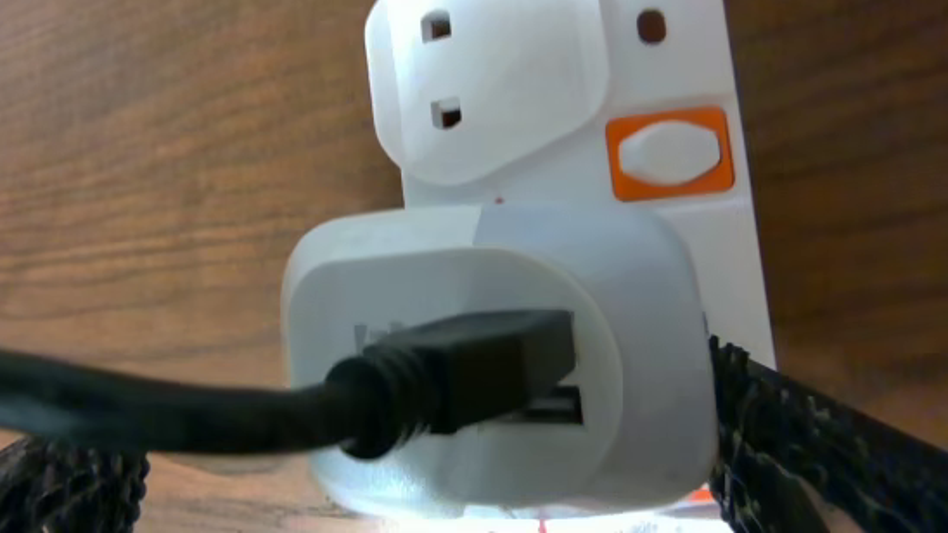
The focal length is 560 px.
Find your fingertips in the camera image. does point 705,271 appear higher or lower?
Higher.
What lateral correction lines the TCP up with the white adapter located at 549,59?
2.9 cm to the right.
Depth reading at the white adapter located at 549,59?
10.5 cm.
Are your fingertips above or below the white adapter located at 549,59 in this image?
Below.
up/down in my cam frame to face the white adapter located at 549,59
Up.
